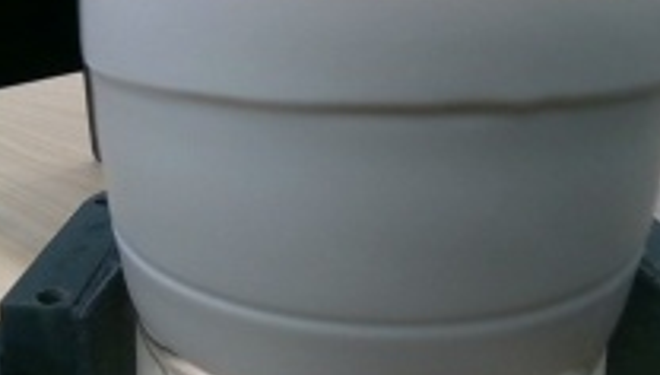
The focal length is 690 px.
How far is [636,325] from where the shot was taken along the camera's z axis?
3.44 inches

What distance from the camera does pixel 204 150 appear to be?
2.43 inches

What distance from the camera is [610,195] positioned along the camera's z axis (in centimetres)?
6.8

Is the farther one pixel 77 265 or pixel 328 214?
pixel 77 265

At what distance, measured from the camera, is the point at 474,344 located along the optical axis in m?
0.067

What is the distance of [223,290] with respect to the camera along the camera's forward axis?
0.218 ft

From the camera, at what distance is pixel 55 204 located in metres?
0.375

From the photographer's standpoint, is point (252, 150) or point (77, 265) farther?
point (77, 265)

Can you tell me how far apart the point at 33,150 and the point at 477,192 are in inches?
17.24

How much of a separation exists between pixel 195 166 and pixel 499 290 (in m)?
0.031

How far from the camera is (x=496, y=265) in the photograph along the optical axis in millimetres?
64

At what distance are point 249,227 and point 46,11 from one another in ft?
5.083

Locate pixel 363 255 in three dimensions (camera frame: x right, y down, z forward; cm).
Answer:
(0.3, 0.6, 6.2)

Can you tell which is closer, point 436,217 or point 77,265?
point 436,217

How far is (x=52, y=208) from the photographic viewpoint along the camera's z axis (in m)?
0.373

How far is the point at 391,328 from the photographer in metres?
0.065

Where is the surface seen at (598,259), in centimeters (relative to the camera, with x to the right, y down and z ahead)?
(2.7, 0.7, 7.0)

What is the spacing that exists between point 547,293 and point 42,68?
5.144ft

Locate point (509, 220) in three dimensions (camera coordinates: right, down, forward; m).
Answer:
(0.016, 0.003, 0.063)
